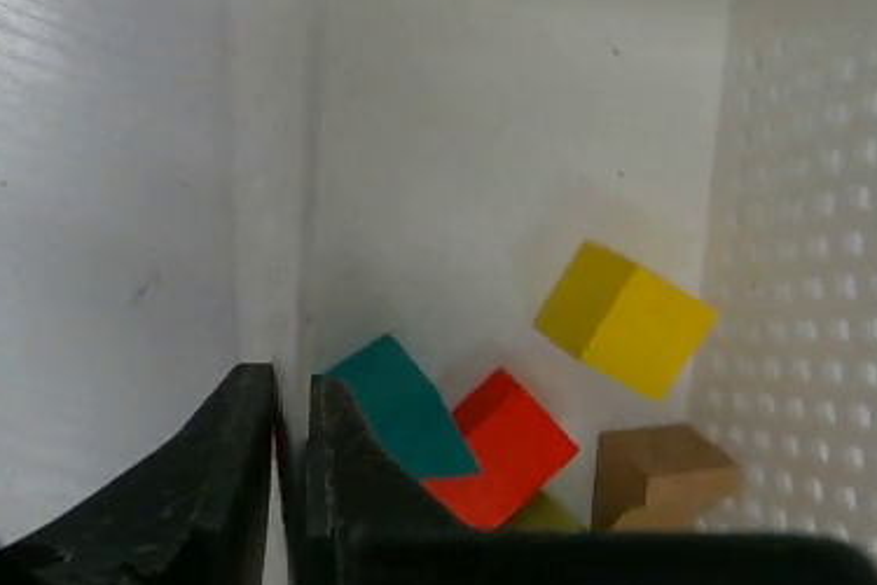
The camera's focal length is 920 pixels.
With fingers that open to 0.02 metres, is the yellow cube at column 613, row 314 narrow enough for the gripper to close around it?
No
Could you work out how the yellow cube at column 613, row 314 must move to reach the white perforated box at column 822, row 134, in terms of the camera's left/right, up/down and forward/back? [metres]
Right 0.041 metres, then up 0.038 metres, then back 0.011 metres
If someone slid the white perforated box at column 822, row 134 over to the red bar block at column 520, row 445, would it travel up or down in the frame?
Down
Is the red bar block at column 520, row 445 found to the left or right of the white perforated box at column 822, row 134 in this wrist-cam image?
Left
